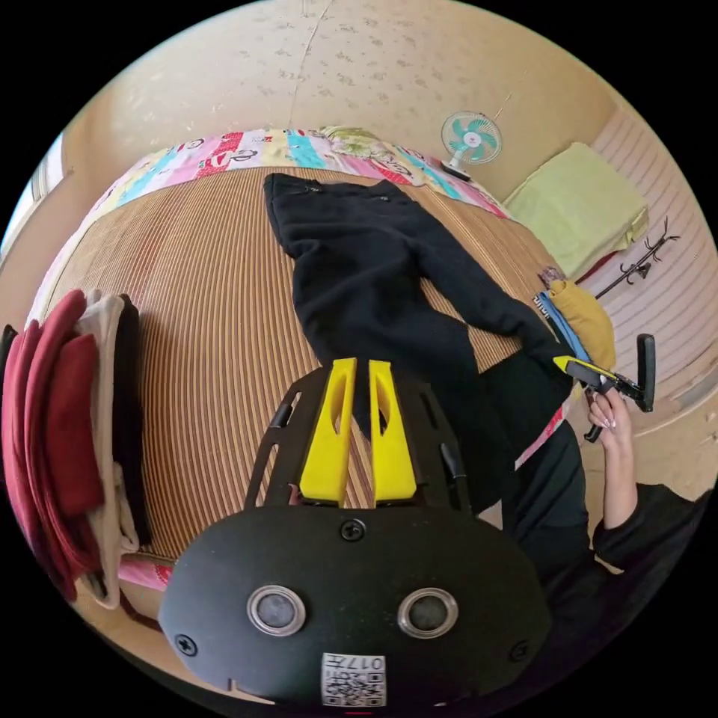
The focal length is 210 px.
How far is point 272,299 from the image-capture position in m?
0.28

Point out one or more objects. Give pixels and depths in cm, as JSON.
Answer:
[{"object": "striped bed mat", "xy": [209, 298], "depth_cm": 25.2}, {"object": "black pants", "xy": [359, 262], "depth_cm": 31.0}]

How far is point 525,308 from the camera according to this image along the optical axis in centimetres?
33.7

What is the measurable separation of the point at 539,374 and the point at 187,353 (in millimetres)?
593

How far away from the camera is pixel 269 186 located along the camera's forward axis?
365 mm

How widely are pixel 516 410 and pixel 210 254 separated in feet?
1.91

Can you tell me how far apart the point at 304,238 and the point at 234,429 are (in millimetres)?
304

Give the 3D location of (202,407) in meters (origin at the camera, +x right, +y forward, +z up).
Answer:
(-0.181, 0.198, -0.046)

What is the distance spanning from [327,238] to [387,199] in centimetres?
28.6

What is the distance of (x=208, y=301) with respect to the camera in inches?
9.78

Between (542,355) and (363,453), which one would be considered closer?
(363,453)

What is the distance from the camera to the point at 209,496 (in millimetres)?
164

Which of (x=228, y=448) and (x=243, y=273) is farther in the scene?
(x=243, y=273)

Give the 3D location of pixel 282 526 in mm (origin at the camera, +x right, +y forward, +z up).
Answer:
(-21, 45, -43)

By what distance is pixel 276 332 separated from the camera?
257mm

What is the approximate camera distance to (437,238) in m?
0.40

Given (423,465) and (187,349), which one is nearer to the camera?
(423,465)

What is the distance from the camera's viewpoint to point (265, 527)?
0.04m
